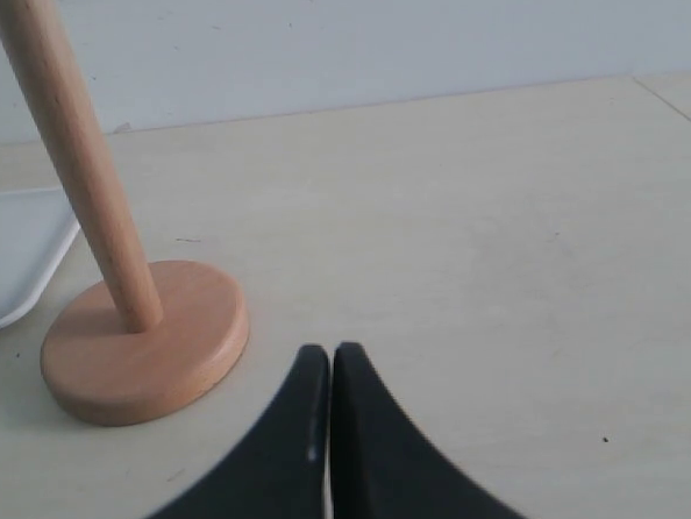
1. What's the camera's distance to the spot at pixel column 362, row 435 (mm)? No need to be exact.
83
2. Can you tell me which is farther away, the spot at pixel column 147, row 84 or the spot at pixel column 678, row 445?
spot at pixel column 147, row 84
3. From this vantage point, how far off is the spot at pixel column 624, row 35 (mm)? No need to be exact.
626
